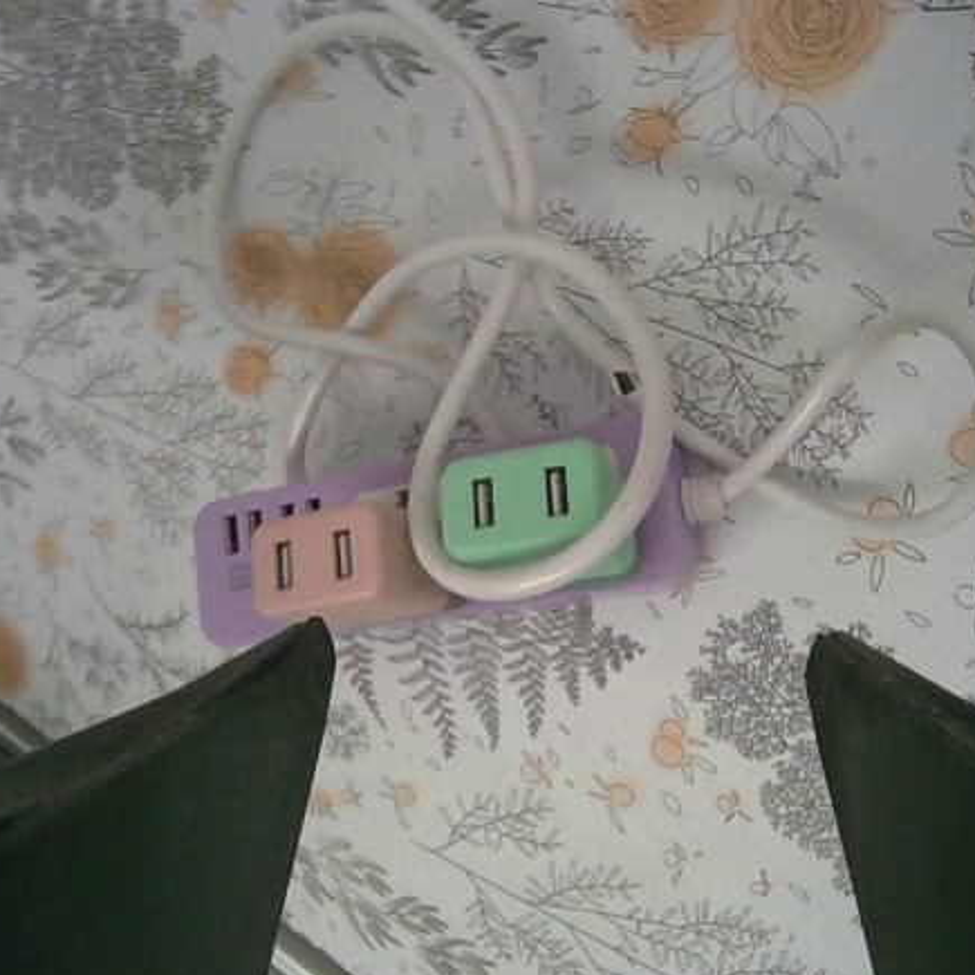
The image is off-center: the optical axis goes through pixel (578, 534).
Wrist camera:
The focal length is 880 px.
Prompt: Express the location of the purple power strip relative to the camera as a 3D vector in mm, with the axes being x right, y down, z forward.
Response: (-111, 28, 281)

